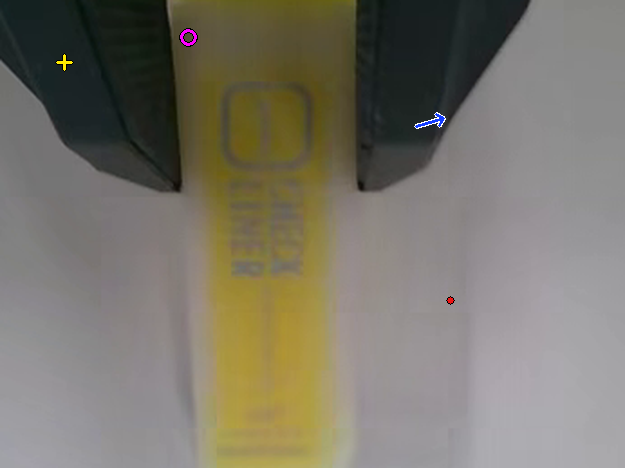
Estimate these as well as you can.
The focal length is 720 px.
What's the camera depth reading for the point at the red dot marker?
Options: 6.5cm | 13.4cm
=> 13.4cm
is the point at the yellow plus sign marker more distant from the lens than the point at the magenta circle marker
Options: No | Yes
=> No
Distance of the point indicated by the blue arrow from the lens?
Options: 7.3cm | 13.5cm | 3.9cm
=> 7.3cm
